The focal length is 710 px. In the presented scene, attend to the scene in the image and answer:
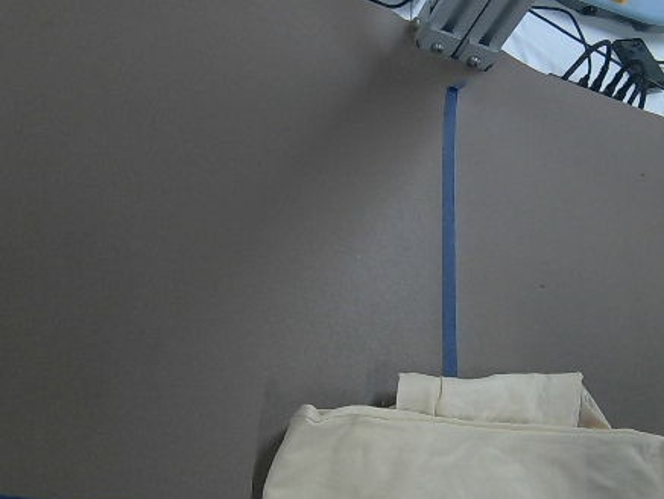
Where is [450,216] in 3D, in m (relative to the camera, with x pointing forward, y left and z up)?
(0.486, -0.082, 0.023)

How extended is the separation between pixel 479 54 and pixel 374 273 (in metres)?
0.22

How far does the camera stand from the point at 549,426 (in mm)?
412

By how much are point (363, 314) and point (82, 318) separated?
0.513 ft

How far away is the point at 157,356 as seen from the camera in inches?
14.75

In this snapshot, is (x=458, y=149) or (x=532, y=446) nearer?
(x=532, y=446)

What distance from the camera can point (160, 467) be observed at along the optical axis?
13.73 inches

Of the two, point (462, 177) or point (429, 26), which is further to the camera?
point (429, 26)

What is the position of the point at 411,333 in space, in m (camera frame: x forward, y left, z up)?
(0.432, -0.049, -0.052)

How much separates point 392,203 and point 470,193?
0.07 metres

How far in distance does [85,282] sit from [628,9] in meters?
0.73

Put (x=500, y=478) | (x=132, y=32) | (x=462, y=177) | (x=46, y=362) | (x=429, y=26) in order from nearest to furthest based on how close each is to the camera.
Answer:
(x=46, y=362)
(x=500, y=478)
(x=132, y=32)
(x=462, y=177)
(x=429, y=26)

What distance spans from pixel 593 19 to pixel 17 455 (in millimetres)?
770

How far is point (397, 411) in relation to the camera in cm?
39.4

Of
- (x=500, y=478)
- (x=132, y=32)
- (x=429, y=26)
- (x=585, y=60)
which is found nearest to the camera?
(x=500, y=478)

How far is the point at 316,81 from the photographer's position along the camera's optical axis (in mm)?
505

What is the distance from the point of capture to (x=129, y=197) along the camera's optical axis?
16.32 inches

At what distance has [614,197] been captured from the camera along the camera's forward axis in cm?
55.1

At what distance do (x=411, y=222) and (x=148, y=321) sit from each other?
184 mm

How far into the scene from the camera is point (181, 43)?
480 millimetres

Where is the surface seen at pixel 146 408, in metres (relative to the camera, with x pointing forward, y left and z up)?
(0.360, 0.092, -0.080)

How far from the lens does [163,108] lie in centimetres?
45.1

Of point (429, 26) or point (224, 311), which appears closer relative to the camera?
point (224, 311)
